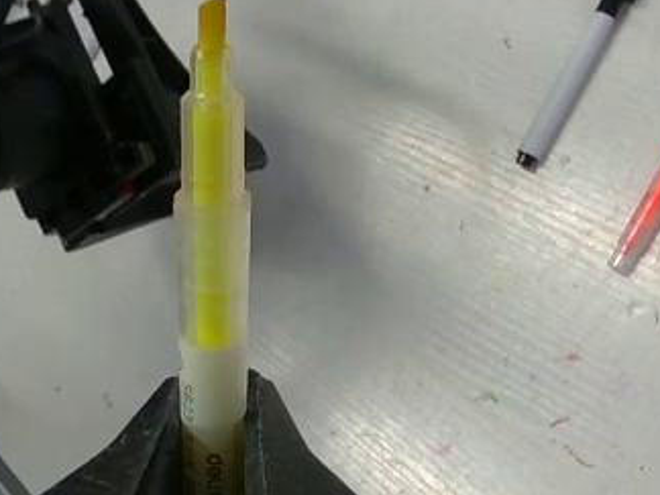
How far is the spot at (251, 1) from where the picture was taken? ~0.468 m
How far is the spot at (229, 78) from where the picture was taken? ~0.102 m
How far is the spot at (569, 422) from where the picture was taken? ~0.340 m
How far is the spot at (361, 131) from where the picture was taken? ~0.417 m
